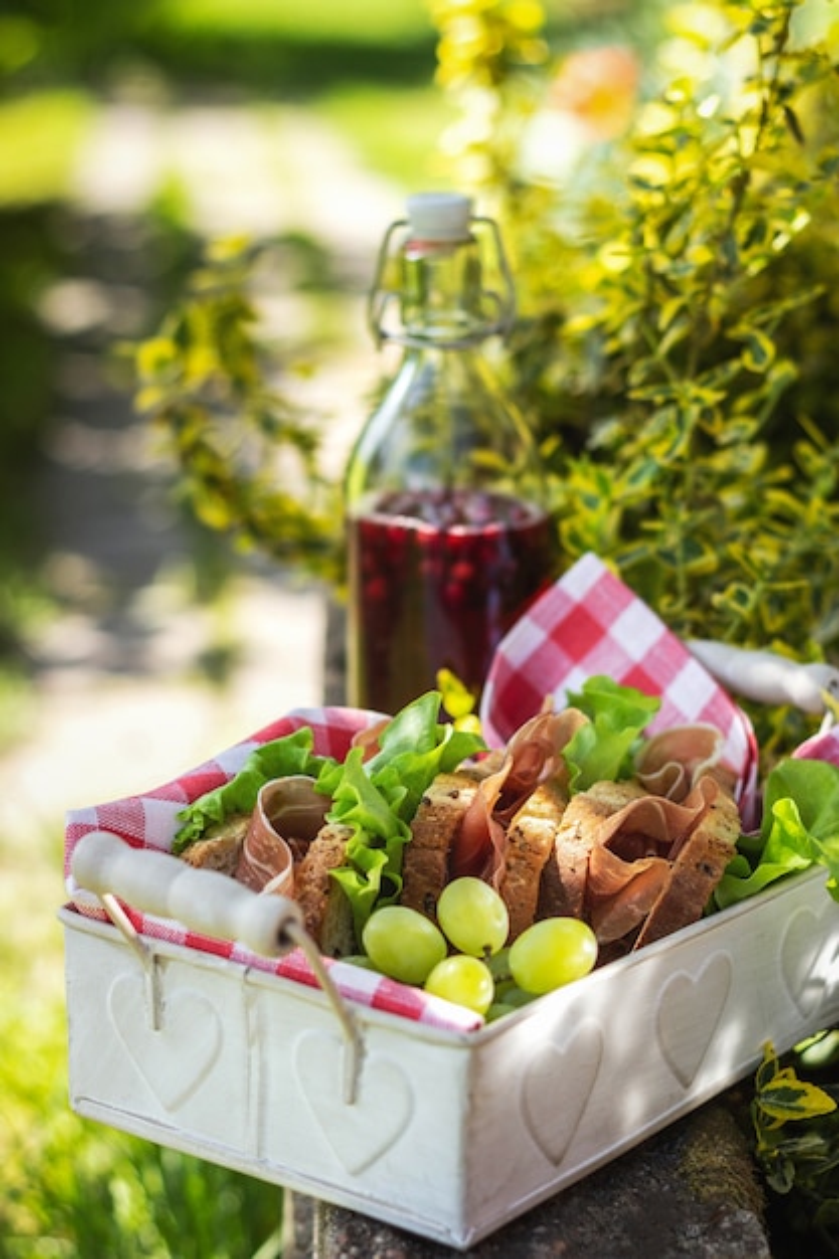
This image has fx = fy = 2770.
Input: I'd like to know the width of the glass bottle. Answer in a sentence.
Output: The true width of the glass bottle is 9 centimeters.
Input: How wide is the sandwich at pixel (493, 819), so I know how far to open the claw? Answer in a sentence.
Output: The span of the sandwich at pixel (493, 819) from edge to edge is 10 centimeters.
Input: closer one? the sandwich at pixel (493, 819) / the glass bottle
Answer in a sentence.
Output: Of the sandwich at pixel (493, 819) and the glass bottle, the one in front from the camera's view is the sandwich.
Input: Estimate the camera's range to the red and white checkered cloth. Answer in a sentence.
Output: The range from the camera to the red and white checkered cloth is 124 centimeters.
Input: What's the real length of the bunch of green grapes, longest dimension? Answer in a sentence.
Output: The physical length of the bunch of green grapes comes to roughly 8 centimeters.
